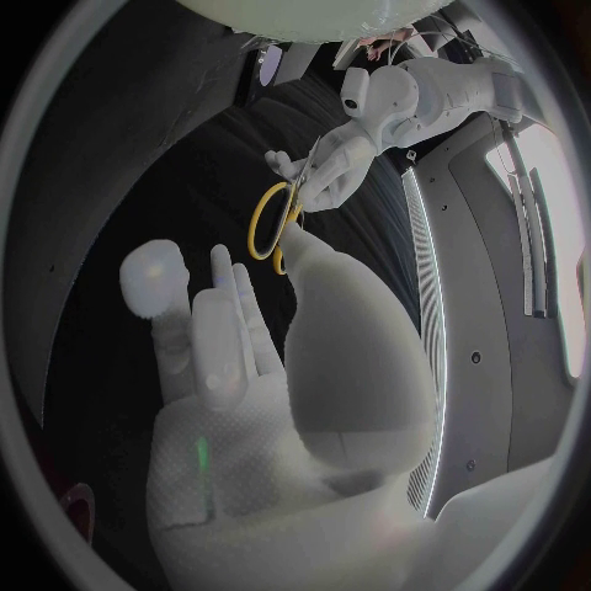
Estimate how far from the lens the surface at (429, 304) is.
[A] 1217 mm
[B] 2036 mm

[A] 1217 mm

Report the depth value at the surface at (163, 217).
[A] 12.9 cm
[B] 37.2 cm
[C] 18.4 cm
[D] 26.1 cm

[B] 37.2 cm

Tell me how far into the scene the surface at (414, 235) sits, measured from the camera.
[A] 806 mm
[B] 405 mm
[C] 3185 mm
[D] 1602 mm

[D] 1602 mm

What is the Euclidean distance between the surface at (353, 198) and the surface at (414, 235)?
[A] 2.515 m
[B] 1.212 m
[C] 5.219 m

[B] 1.212 m

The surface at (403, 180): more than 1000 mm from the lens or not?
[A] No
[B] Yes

[B] Yes

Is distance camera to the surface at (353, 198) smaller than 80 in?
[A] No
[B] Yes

[B] Yes

